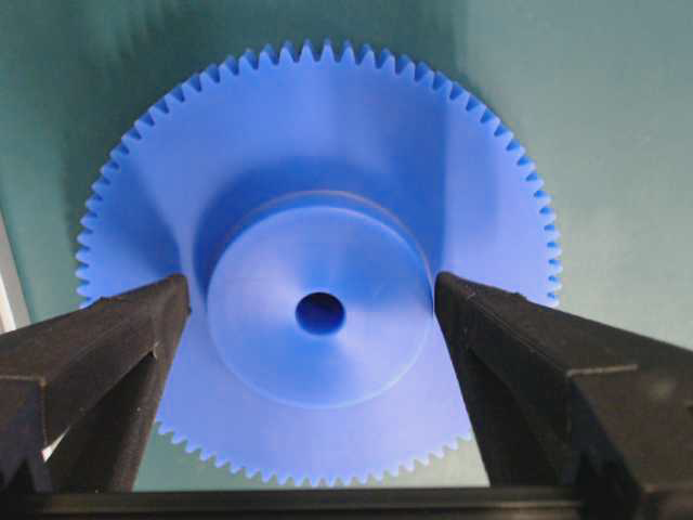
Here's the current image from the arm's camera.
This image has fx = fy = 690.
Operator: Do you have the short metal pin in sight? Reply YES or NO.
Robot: NO.
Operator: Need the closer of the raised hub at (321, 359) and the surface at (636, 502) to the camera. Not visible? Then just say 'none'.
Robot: The surface at (636, 502).
